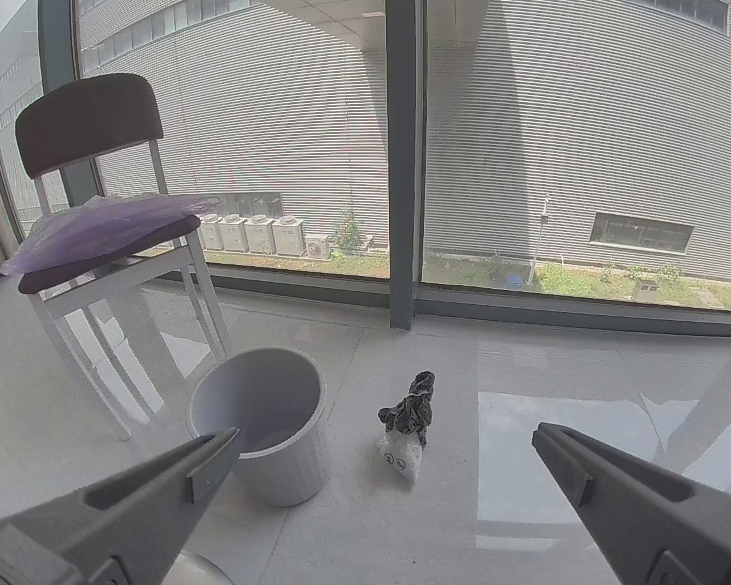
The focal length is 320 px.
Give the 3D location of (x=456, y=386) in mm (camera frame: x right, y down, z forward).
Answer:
(221, 233, 751)

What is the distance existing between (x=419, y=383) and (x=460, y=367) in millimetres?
276

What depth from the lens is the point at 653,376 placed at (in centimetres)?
67.3

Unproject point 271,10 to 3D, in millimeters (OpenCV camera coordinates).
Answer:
(-282, -800, 698)

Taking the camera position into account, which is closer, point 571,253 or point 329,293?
point 571,253

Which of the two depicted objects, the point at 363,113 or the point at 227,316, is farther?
the point at 227,316

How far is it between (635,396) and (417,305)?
675 millimetres

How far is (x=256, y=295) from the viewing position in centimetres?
114.7

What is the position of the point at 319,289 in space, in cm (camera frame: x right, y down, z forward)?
(-15.7, -1.0, 107.1)

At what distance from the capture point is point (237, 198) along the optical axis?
3.488 feet

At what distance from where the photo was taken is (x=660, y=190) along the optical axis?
65.4cm

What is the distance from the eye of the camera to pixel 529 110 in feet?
2.220

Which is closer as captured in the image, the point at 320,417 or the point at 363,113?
the point at 320,417

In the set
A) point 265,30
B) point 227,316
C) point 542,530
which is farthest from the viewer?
point 227,316

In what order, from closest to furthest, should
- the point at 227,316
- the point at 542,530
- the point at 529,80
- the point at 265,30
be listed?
the point at 542,530
the point at 529,80
the point at 265,30
the point at 227,316

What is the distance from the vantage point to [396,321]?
3.081 feet

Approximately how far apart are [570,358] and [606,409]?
0.599 ft

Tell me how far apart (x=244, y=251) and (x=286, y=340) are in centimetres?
44.4

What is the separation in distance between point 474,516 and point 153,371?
0.901m

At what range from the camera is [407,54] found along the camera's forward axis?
0.564m

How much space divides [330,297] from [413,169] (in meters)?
0.533

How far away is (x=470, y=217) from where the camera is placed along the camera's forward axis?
881 millimetres

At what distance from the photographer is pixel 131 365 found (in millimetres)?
851
